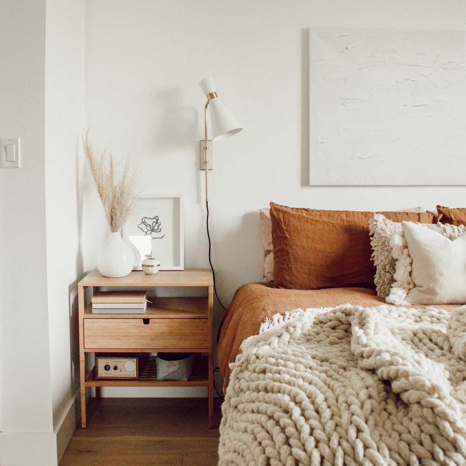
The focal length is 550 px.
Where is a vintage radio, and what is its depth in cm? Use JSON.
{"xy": [117, 366], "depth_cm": 230.2}
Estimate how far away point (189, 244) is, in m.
2.528
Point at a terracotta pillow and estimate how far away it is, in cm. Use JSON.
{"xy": [326, 247], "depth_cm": 224.5}
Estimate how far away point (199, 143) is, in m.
2.489
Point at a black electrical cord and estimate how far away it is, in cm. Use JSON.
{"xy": [209, 248], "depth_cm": 250.0}
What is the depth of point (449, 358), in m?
1.402
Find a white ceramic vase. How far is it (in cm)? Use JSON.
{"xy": [115, 257], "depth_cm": 227.7}
